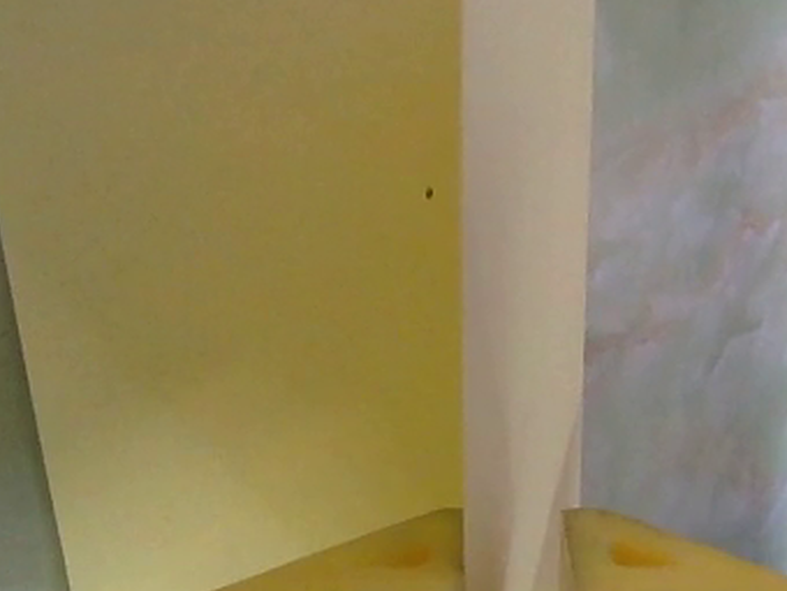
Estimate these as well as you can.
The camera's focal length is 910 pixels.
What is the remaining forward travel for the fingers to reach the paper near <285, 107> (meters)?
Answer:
about 0.039 m
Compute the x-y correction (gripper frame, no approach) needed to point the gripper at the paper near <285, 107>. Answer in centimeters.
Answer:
left by 3.1 cm / up by 2.7 cm
